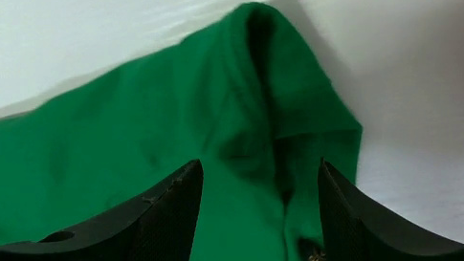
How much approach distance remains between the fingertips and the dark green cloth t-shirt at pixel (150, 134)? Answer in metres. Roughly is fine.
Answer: Looks like 0.03 m.
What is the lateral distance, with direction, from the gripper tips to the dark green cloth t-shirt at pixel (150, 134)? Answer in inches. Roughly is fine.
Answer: It's 2 in left.
